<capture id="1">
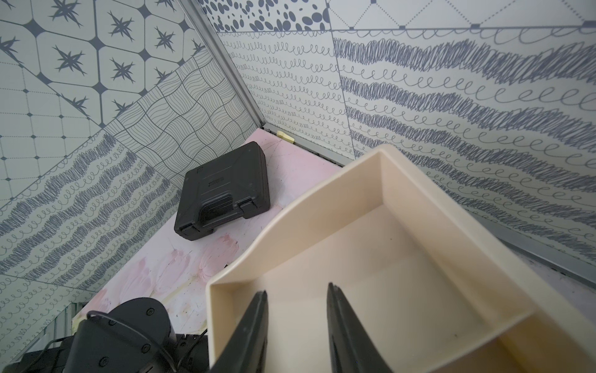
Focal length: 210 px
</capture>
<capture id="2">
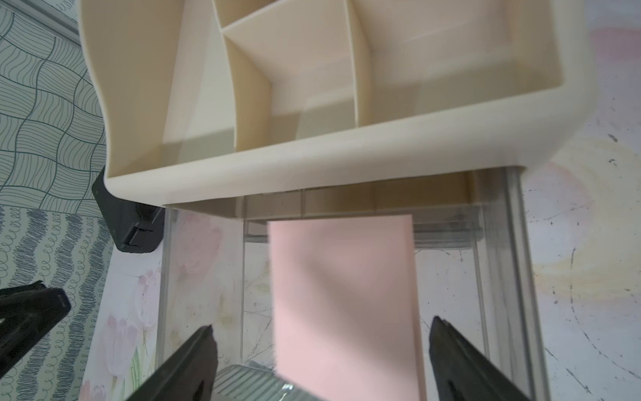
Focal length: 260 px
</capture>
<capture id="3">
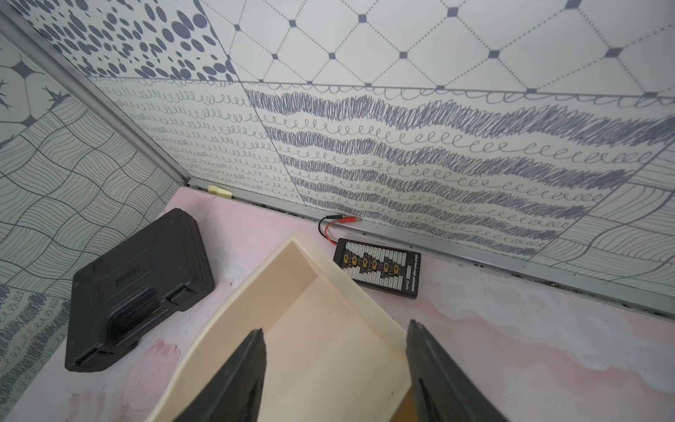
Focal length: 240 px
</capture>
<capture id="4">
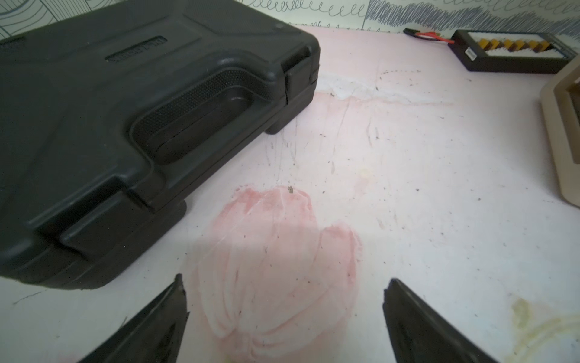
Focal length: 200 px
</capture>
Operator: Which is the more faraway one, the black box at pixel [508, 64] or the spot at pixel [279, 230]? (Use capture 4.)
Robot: The black box at pixel [508, 64].
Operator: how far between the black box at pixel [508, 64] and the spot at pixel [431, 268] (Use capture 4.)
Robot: 0.296 m.
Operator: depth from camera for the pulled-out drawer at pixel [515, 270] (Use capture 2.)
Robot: 0.086 m.
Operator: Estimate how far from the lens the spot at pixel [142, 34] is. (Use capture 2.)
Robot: 0.154 m.
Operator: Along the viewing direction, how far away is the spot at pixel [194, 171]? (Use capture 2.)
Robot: 0.113 m.
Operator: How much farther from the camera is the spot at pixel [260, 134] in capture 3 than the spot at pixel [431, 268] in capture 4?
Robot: 0.237 m.
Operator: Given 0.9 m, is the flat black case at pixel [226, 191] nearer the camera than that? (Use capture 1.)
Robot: Yes.
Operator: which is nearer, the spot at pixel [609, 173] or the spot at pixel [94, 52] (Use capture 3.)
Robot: The spot at pixel [609, 173].
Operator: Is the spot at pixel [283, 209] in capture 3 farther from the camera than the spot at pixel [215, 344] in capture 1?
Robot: Yes.
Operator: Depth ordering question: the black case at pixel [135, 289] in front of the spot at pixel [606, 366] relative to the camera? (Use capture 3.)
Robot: No.
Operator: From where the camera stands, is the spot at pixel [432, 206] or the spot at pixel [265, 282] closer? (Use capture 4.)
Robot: The spot at pixel [265, 282].
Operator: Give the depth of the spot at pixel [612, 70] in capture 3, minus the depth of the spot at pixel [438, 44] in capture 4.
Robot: -0.143 m.
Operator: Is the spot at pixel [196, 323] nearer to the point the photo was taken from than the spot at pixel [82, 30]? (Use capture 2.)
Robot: No.
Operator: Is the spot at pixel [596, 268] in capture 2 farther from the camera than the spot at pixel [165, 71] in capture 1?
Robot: No.
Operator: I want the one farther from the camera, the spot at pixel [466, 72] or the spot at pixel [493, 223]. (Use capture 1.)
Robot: The spot at pixel [493, 223].
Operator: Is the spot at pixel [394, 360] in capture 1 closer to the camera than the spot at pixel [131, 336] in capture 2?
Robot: Yes.
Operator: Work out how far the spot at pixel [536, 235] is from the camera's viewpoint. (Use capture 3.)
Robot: 0.320 m.
